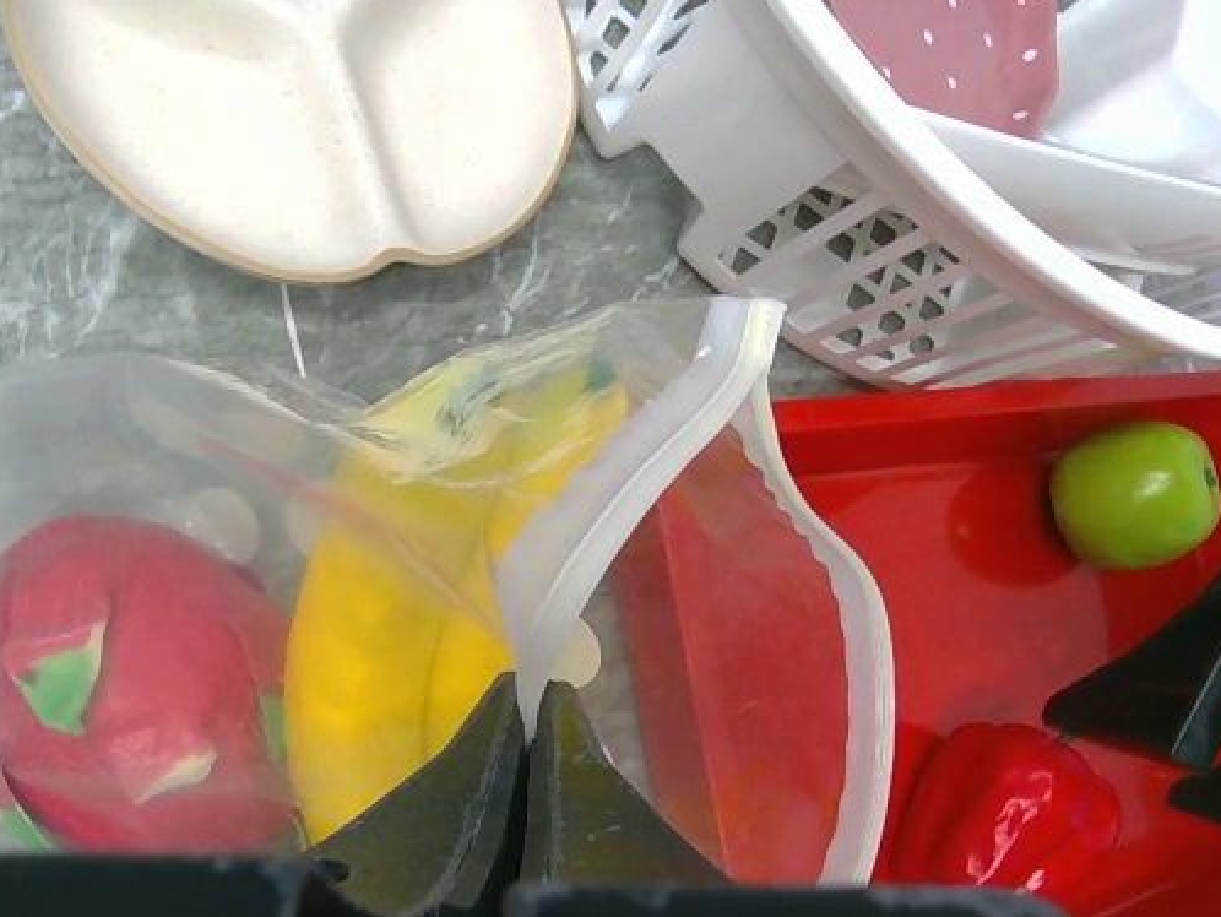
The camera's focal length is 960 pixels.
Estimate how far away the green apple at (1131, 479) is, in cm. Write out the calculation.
Physical size ≈ 7.3 cm
Opposite edges: (1118, 428), (1153, 566)
Size in the image = √((1153 - 1118)² + (566 - 428)²) = 142 px
Depth = focal length · physical size / size in the image = 960 · 7.3 / 142 = 49.4 cm
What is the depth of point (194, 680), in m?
0.252
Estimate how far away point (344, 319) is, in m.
0.382
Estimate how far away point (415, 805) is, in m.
0.092
